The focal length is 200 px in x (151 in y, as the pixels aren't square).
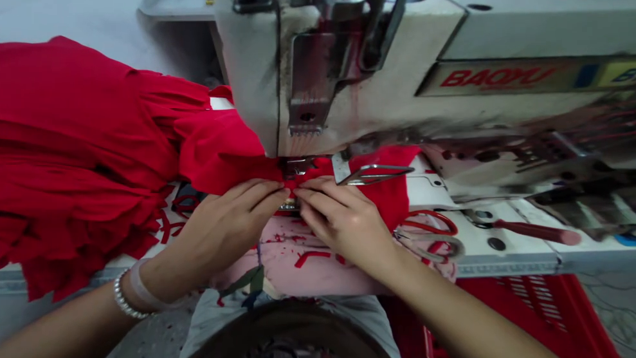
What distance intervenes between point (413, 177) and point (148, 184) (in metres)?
0.39

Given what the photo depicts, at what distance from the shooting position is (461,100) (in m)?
0.11

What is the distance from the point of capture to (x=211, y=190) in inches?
7.52

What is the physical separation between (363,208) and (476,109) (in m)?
0.12

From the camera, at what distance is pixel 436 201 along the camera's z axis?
0.29 metres

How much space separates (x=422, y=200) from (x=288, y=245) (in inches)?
7.71

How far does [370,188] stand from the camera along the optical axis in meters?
0.26

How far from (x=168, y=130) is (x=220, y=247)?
276 mm

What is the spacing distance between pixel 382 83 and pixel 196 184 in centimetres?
19.6

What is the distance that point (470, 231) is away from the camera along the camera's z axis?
396 millimetres

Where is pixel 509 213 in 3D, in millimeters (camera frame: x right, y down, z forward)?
(315, 74, 421)

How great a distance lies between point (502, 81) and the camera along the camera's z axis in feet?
0.34

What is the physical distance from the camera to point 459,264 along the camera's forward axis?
1.192ft

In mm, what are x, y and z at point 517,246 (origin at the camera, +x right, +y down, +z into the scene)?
(303, 136, 395)

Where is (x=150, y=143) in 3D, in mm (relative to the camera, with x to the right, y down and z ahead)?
(-254, -72, 256)

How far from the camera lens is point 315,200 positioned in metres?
0.21

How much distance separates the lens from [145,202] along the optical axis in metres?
0.23
